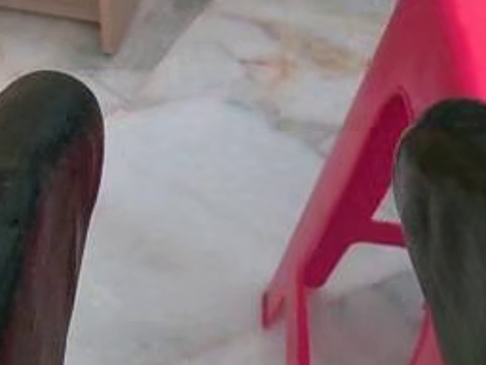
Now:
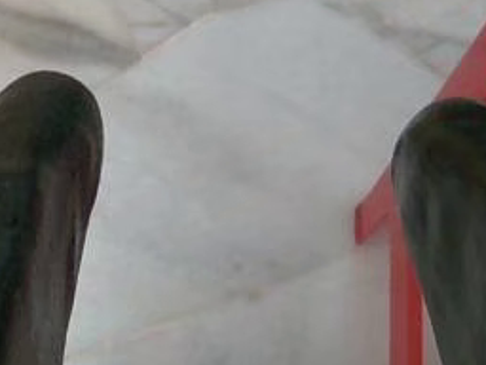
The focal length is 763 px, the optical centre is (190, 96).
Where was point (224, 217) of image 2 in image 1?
[134, 301]
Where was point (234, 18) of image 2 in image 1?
[144, 117]
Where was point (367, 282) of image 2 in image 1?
[267, 355]
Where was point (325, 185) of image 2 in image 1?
[228, 266]
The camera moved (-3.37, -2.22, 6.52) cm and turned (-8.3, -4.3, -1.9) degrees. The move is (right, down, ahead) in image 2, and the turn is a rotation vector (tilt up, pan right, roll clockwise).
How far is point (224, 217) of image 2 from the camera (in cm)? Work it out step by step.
In image 1: (134, 301)
Lens distortion: small
Without the rotation = (134, 301) rotated by (8.3, 4.3, 1.9) degrees = (187, 185)
Parallax in x = 187 - 224 = -37 px
Pixels from centre = 187 - 190 = -3 px
Depth = (focal length · move right - pixels from centre · move ahead) / parallax = (763 · (-3.37) - (-3) · 6.52) / (-37) = (-2571.31 - (-19.56)) / (-37) = -2551.75 / (-37) = 69.0 cm
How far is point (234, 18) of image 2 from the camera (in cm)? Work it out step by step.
In image 1: (144, 117)
Lens distortion: small
Without the rotation = (144, 117) rotated by (8.3, 4.3, 1.9) degrees = (202, 5)
Parallax in x = 202 - 234 = -32 px
Pixels from centre = 202 - 190 = 12 px
Depth = (focal length · move right - pixels from centre · move ahead) / parallax = (763 · (-3.37) - 12 · 6.52) / (-32) = (-2571.31 - 78.24) / (-32) = -2649.55 / (-32) = 82.8 cm
